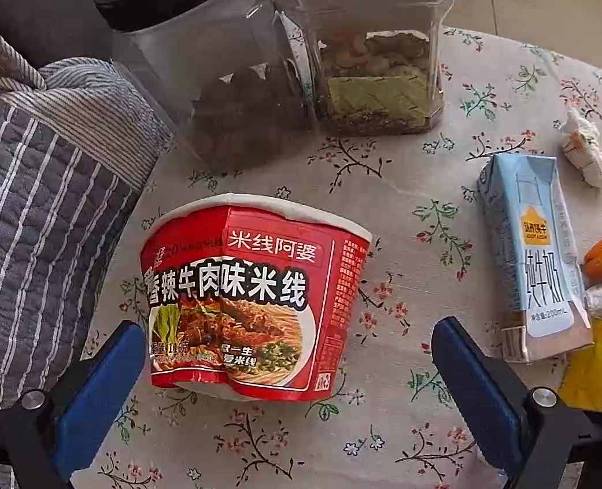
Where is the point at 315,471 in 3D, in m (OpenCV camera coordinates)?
(0.010, 0.135, 0.181)

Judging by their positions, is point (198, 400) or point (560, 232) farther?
point (198, 400)

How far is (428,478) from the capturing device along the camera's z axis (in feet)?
0.55

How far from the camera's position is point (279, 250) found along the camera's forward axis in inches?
6.03

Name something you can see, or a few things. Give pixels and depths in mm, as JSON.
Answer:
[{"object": "white tissue wad", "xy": [584, 147], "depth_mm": 180}, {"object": "striped cushion", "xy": [6, 218], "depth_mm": 174}, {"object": "milk carton", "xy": [530, 253], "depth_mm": 166}, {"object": "floral tablecloth", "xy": [295, 478], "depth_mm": 181}, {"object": "red instant-noodle cup", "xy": [255, 299], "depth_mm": 144}]

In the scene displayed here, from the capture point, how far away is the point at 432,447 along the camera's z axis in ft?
0.57

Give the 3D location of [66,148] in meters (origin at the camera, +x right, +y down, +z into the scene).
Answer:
(-0.163, -0.065, 0.202)

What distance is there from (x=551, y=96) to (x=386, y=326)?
22.8 cm

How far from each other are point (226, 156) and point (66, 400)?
0.21 meters

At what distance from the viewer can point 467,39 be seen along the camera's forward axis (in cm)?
25.4

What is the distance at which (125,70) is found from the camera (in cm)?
16.9

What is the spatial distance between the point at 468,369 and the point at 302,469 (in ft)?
0.48

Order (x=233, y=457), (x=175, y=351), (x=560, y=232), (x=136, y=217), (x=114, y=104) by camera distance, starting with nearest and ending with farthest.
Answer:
(x=175, y=351) < (x=560, y=232) < (x=233, y=457) < (x=114, y=104) < (x=136, y=217)

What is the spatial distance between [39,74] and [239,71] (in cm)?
15.0

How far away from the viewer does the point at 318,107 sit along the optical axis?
0.23m

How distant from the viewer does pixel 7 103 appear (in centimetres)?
16.8

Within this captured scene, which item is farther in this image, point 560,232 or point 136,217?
point 136,217

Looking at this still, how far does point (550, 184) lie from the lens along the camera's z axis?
0.18 meters
